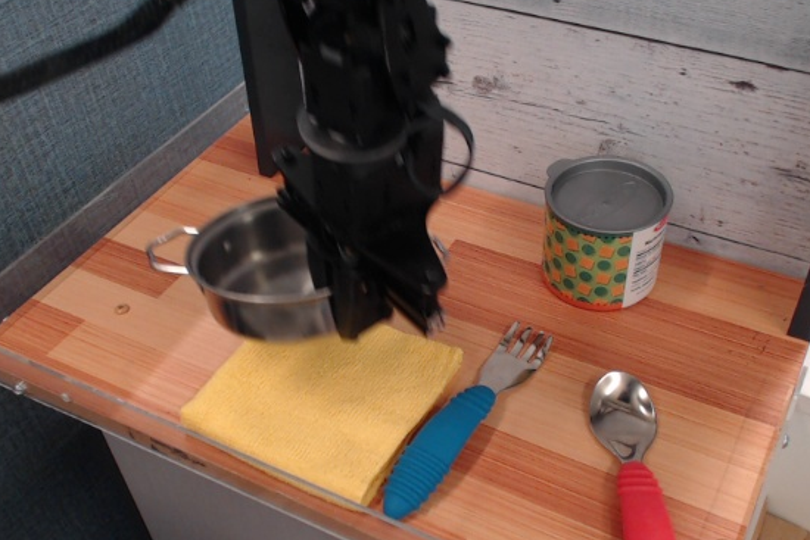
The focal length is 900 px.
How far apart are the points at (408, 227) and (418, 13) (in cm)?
9.3
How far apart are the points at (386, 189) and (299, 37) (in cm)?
6.5
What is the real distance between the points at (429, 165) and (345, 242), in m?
0.050
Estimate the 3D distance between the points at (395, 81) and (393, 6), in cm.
2.9
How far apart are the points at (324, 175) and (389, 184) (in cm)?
2.5
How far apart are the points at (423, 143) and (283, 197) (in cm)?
8.7
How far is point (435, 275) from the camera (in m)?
0.342
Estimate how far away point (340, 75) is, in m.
0.300
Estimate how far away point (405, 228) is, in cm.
35.7
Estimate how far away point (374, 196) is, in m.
0.342
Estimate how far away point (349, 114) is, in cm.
31.0
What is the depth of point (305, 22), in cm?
30.7
